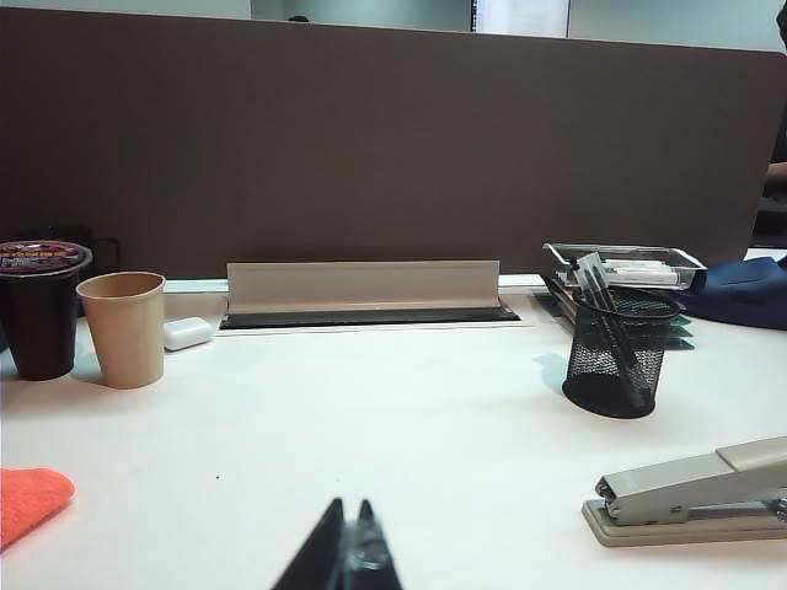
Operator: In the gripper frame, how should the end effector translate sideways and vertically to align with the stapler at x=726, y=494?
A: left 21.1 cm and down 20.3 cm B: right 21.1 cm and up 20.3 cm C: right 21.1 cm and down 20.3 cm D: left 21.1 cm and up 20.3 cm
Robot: C
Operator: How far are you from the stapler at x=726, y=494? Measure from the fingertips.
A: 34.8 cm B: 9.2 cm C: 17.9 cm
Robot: A
